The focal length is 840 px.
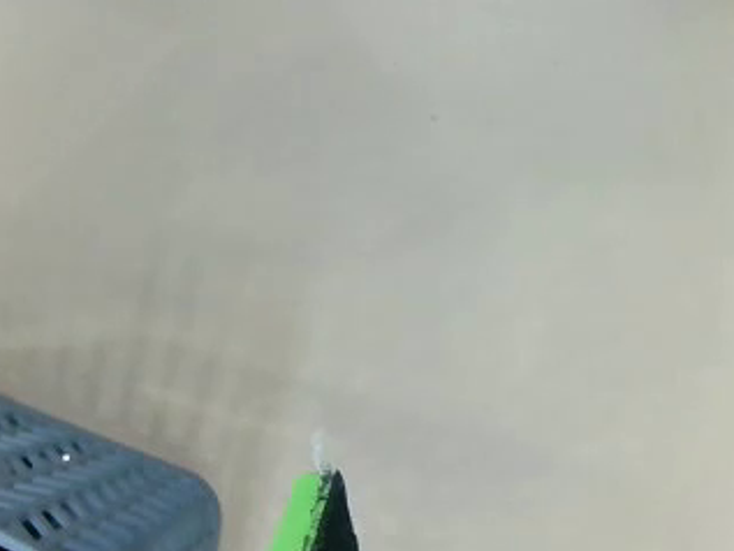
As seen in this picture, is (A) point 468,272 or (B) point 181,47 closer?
(A) point 468,272

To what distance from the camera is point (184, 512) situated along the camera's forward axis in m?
0.298

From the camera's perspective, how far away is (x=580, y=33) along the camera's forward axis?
0.301 m

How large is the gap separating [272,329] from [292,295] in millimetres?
16

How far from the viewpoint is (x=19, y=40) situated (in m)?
0.350

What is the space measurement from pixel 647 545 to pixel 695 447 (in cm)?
4.2

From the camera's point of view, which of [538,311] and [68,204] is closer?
[538,311]

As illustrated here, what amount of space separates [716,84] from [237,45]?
0.189m

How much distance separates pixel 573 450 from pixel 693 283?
3.02 inches

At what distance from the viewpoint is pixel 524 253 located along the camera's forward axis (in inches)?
12.11

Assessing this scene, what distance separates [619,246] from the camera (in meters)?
0.301

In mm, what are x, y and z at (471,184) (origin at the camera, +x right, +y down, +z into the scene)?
(39, -34, 311)

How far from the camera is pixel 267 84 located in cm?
32.6

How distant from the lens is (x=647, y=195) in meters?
0.298

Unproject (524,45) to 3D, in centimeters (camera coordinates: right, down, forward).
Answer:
(6.0, -8.7, 30.5)

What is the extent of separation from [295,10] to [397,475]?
18.8cm

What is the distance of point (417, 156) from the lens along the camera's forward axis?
1.032 ft

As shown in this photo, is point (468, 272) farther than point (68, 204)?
No

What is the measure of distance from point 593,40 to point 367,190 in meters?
0.104

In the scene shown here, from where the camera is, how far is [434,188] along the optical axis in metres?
0.314

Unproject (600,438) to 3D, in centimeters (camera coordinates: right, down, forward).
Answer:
(8.7, 6.2, 30.3)
